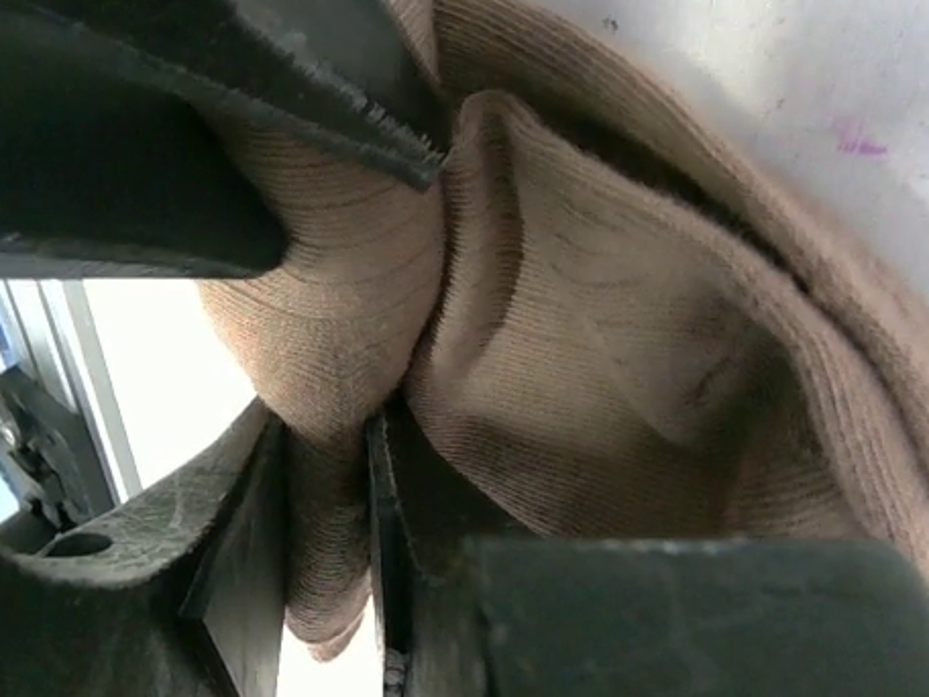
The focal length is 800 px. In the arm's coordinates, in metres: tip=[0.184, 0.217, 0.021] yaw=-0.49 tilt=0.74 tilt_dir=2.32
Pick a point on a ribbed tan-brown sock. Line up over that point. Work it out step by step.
Ribbed tan-brown sock: pixel (636, 339)
Spot straight below the gripper: (384, 368)
Error right in the image ≈ 0.048 m
Error up in the image ≈ 0.037 m
Image right, in the arm's axes = (cos(yaw), sin(yaw)) = (cos(-0.49), sin(-0.49)) = (0.882, -0.471)
Image up, in the arm's axes = (-sin(yaw), cos(yaw)) = (0.471, 0.882)
Move = error right * image right + error up * image up = 0.048 * (0.882, -0.471) + 0.037 * (0.471, 0.882) = (0.060, 0.010) m
Target = tip + move = (0.184, 0.217) + (0.060, 0.010) = (0.244, 0.227) m
Distance to move = sqrt(0.060^2 + 0.010^2) = 0.061 m
Lined up before the move (within 0.02 m)? 0.061 >= 0.02, so no
